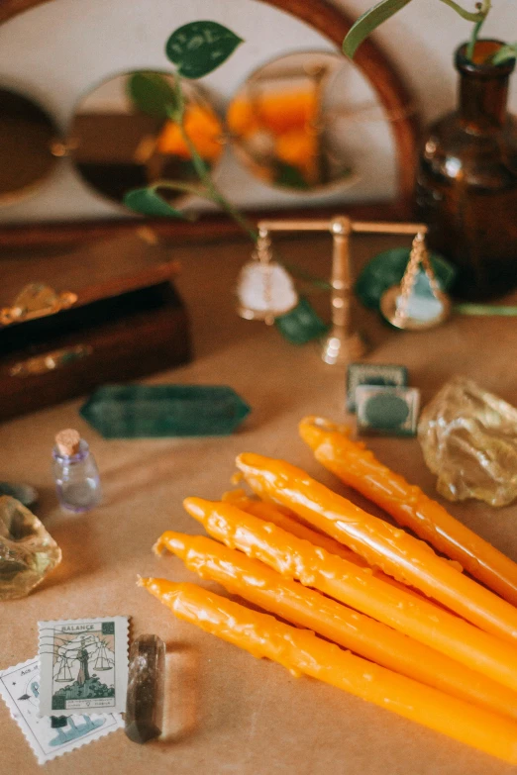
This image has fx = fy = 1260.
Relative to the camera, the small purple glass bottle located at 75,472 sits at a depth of 0.43 m.
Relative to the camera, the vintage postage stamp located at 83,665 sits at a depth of 0.39 m.
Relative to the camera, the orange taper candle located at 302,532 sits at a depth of 0.41 m.
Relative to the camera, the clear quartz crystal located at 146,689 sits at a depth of 0.38 m.
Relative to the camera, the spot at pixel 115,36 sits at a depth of 0.49 m.
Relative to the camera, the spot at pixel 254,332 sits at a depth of 0.50 m.
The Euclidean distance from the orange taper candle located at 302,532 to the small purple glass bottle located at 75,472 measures 0.08 m.
